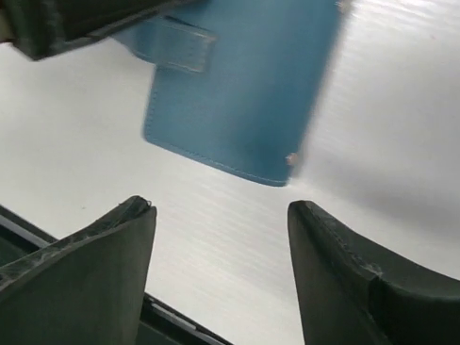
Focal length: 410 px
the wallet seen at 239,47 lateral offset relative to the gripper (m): right 0.009
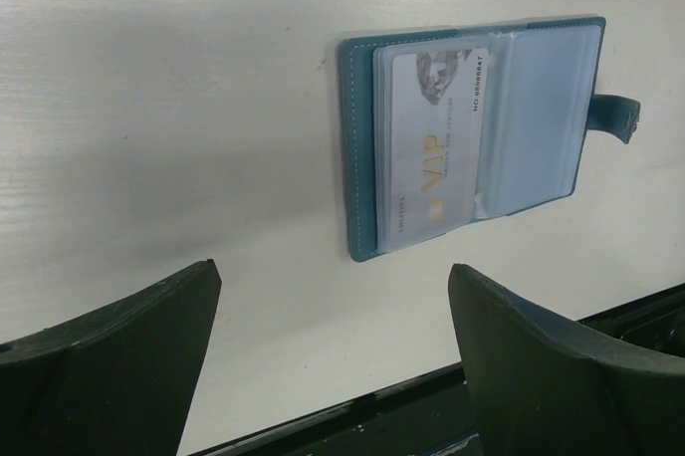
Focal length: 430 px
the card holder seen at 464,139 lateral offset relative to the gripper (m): right 0.060
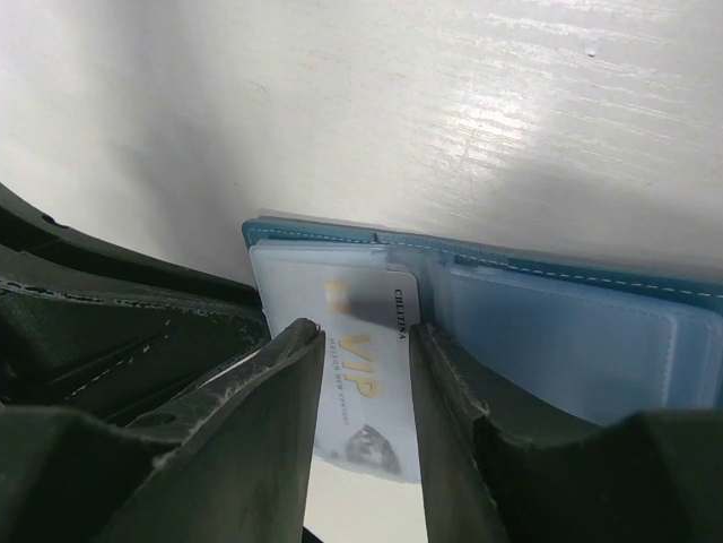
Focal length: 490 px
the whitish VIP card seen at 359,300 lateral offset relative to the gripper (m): left 0.002
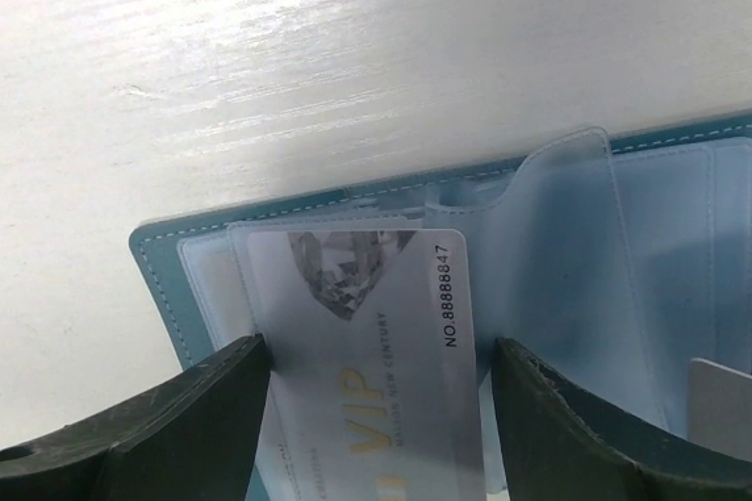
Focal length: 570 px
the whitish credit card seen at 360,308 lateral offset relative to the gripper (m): left 0.004
